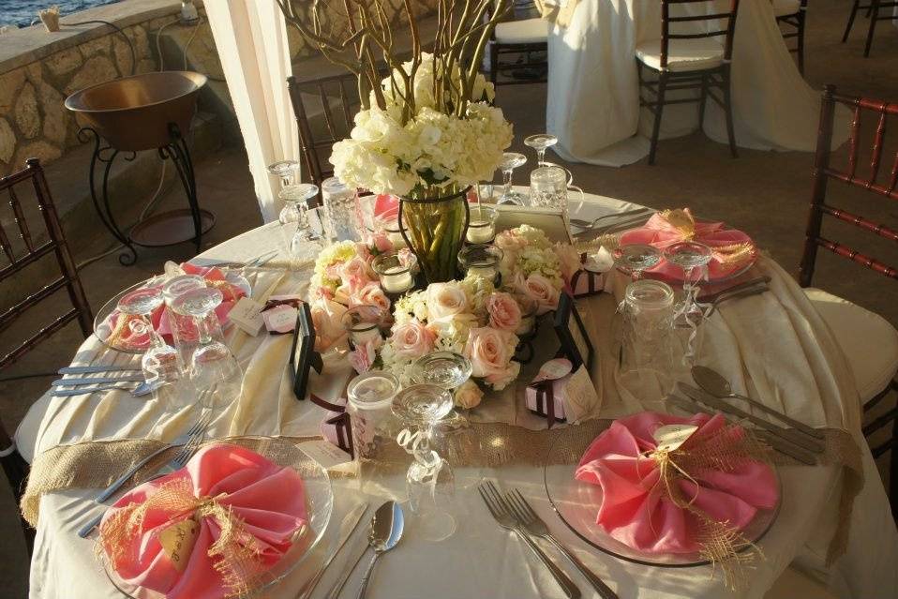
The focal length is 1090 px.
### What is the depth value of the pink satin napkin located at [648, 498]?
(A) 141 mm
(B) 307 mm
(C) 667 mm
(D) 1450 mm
D

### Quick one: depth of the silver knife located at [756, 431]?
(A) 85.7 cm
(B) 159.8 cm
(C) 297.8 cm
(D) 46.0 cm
B

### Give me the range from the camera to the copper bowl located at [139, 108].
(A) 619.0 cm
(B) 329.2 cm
B

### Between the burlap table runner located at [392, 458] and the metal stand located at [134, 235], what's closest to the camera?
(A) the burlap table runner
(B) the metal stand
A

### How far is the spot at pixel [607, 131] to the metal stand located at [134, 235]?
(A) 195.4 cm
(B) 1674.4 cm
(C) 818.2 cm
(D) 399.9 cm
A

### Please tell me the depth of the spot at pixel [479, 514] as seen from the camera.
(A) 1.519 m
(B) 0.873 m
A

